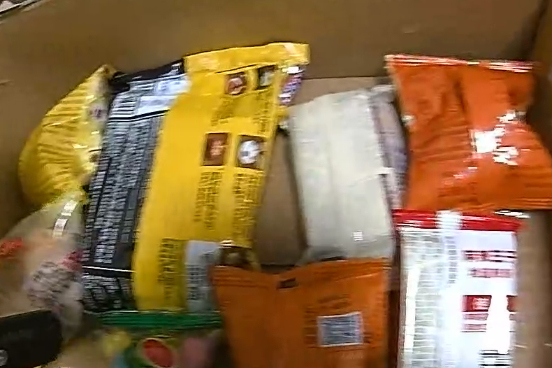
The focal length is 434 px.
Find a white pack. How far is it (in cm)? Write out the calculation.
Pixel: (344, 169)
Endpoints: (295, 181), (404, 170)
Size in pixels = sqrt((404 - 295)^2 + (181 - 170)^2) = 110 px
Real size: about 5.2 cm
Distance = focal length * real size / size in pixels = 434 * 5.2 / 110 = 20.5 cm
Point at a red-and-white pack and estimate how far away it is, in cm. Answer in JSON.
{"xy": [455, 338], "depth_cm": 16.8}
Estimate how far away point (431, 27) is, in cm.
18.4
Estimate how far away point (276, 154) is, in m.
0.217
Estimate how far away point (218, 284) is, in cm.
19.2
